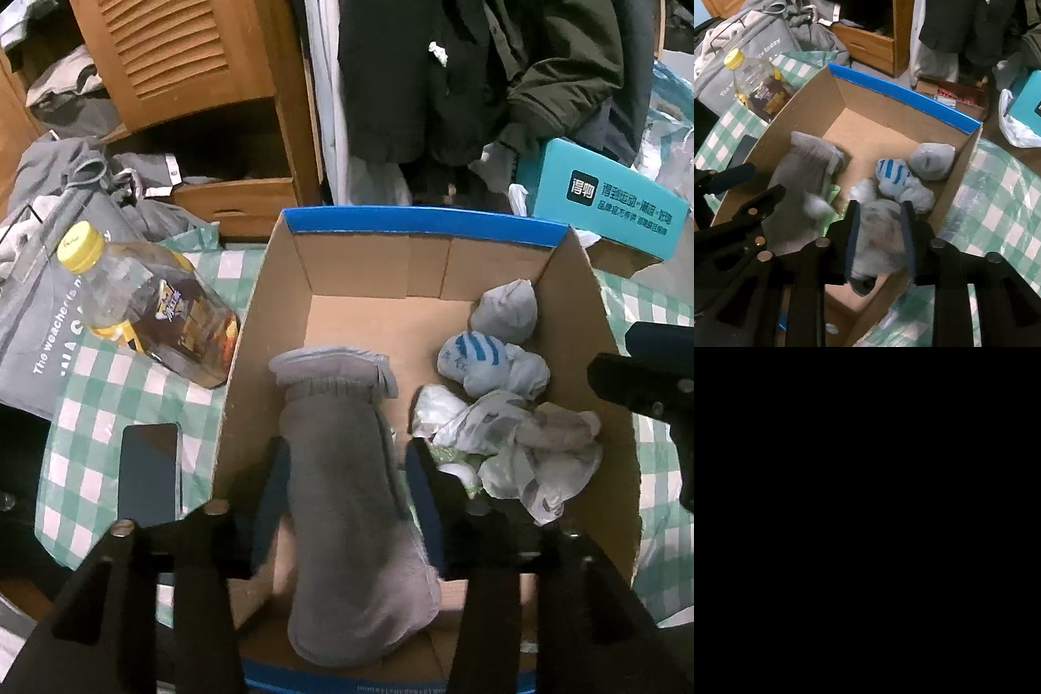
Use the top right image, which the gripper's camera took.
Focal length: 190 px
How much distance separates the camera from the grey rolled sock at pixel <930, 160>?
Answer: 24.2 cm.
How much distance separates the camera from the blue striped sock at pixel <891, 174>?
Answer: 23.5 cm.
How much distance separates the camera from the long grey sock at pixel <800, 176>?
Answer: 22.2 cm.
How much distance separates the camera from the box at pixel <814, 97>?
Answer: 25.9 cm.
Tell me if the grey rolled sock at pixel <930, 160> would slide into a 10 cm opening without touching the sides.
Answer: Yep.
